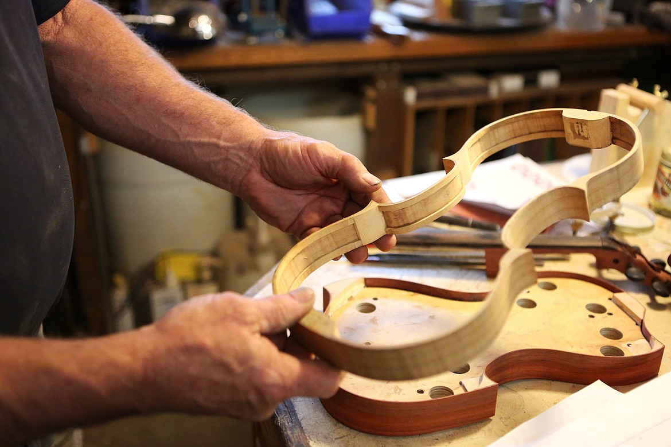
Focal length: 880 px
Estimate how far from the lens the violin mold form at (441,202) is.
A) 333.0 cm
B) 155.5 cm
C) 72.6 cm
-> C
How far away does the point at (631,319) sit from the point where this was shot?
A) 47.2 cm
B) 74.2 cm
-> B
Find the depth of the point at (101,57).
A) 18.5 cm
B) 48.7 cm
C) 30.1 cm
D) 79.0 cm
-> D
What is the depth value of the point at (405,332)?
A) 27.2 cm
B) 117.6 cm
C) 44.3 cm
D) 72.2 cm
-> D
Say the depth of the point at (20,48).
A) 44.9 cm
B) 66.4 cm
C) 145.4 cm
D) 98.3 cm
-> B
